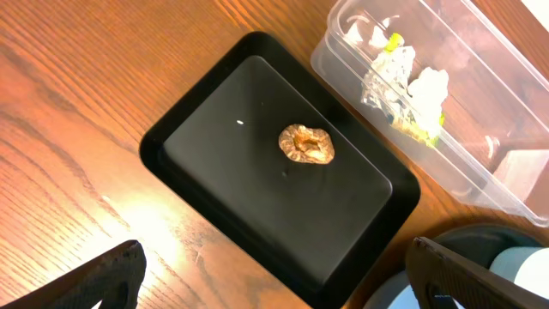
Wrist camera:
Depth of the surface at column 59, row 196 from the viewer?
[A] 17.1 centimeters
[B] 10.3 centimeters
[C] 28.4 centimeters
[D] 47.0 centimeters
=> [C]
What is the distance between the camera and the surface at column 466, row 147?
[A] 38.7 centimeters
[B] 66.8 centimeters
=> [A]
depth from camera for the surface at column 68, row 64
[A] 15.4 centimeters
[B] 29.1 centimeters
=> [B]
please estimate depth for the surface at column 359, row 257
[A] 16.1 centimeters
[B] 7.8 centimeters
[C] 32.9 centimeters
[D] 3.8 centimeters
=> [C]
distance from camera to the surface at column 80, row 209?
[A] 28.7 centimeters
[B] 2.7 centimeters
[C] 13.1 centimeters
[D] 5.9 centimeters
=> [A]
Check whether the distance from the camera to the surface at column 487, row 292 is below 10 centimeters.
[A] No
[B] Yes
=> [B]
